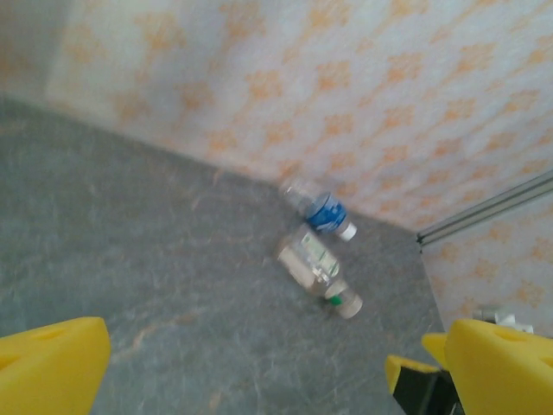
Question: Does the blue-labelled bottle at (x=315, y=203) measure less than 50 millimetres from side to side?
Answer: Nope

Question: How long is the blue-labelled bottle at (x=315, y=203) in reality?
Answer: About 159 millimetres

Question: Need depth of the blue-labelled bottle at (x=315, y=203) from the camera.
Answer: About 599 millimetres

